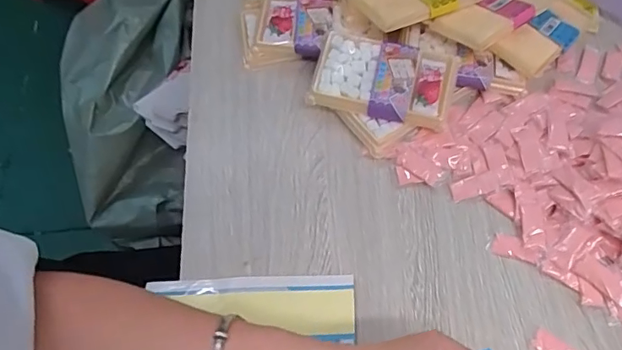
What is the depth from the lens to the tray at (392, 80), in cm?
47.3
